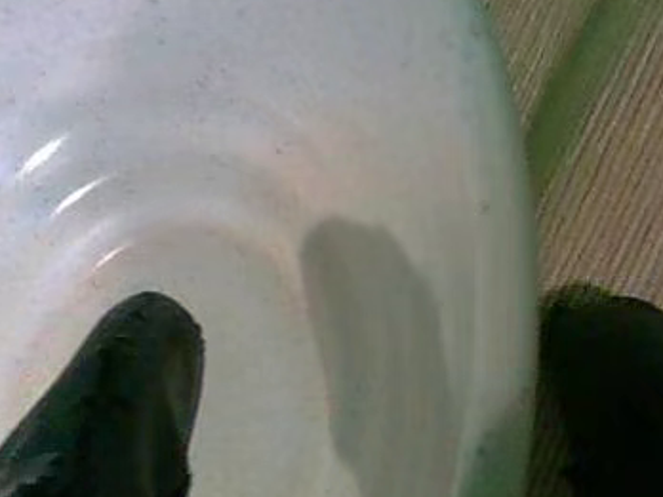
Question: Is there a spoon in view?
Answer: No, there is no spoon in view.

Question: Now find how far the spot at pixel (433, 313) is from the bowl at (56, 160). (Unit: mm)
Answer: Around 93 mm

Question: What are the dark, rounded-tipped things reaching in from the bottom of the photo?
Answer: The gripper's fingers

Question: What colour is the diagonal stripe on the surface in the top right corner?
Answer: Green

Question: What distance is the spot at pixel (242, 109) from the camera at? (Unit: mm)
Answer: Around 128 mm

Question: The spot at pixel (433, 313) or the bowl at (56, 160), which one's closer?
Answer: The spot at pixel (433, 313)

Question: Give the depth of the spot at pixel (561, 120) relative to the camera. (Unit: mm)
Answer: Around 120 mm

